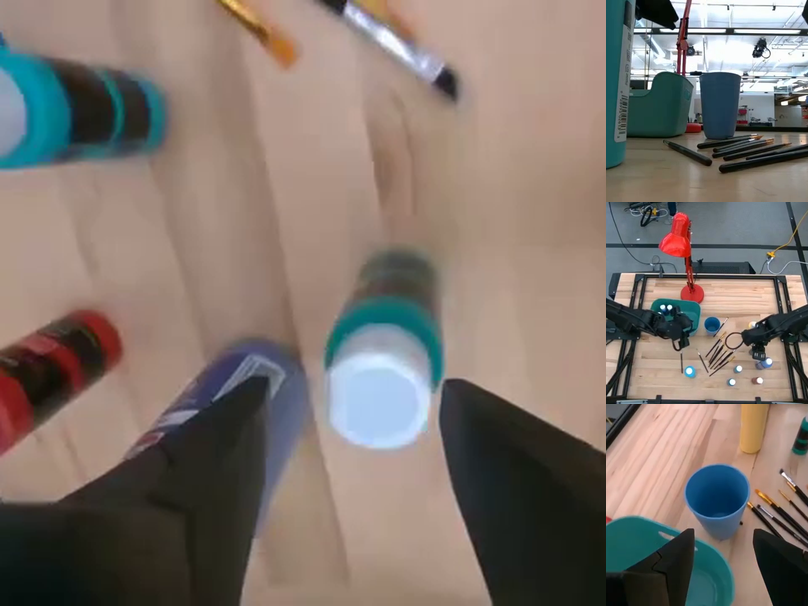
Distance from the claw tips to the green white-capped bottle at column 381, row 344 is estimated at 2.8 centimetres.
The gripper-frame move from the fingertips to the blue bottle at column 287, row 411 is 2.2 centimetres to the left, 5.8 centimetres down and 9.1 centimetres forward.
